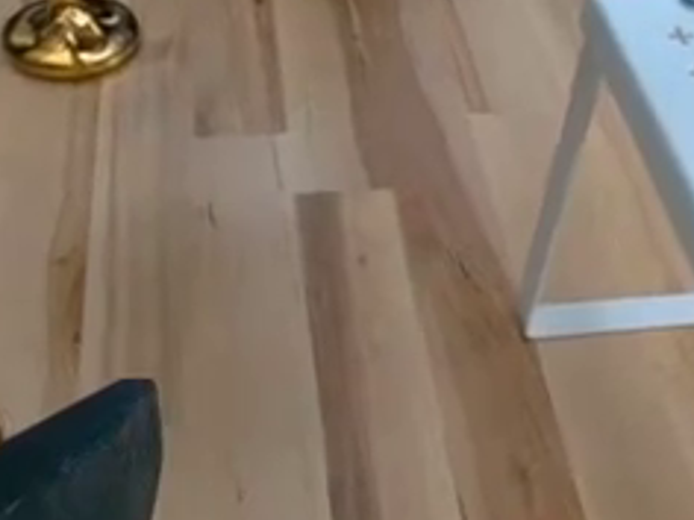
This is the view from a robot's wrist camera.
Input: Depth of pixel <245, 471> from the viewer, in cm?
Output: 33.8 cm
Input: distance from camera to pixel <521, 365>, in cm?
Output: 37.1 cm
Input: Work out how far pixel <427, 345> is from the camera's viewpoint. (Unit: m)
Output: 0.376 m
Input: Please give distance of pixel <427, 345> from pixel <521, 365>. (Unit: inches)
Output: 1.5 in
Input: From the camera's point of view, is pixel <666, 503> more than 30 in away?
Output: no
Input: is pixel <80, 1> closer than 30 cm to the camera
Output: no
